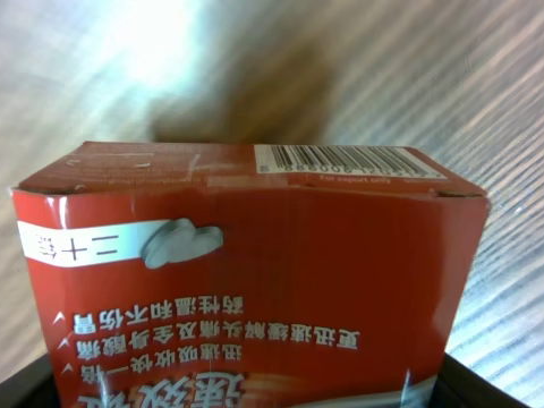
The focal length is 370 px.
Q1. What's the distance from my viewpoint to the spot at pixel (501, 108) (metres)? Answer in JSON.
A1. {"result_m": 0.107}

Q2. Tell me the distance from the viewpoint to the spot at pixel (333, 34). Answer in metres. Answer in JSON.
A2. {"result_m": 0.096}

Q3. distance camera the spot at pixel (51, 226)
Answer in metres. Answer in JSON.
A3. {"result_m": 0.048}

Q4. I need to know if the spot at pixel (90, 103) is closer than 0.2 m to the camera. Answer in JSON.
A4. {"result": true}

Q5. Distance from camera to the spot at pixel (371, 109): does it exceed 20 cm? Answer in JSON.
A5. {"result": false}

